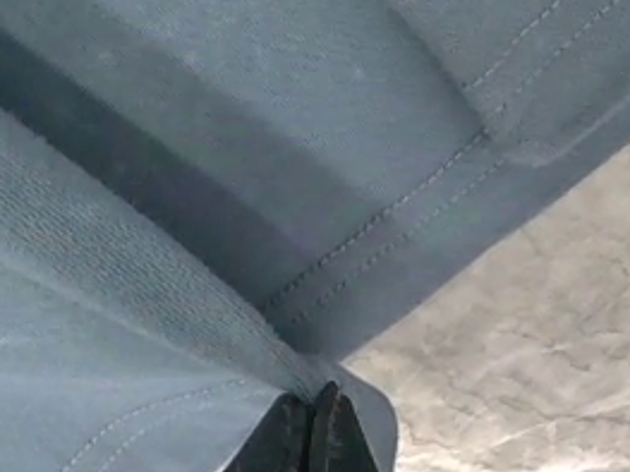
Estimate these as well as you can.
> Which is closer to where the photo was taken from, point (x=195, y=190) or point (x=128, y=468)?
Point (x=195, y=190).
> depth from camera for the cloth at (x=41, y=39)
14.2 cm.
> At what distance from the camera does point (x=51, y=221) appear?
14.8 cm.
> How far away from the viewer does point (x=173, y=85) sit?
14.8 cm.
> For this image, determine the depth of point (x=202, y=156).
15.6 cm.
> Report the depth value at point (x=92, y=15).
14.1 cm.
